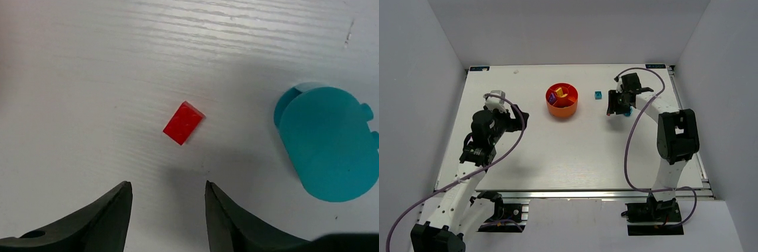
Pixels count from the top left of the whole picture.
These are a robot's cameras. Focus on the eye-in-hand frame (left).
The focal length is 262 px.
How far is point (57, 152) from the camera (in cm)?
21.0
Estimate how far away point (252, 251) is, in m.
0.058
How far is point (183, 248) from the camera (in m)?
0.214
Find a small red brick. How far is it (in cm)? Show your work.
Pixel: (184, 123)
Edge pixels: (171, 139), (194, 108)
Size in the image = sqrt((194 - 171)^2 + (139 - 108)^2) = 39 px
Actual size ≈ 2.5 cm
Distance from the camera = focal length * actual size / size in the image = 262 * 2.5 / 39 = 16.8 cm
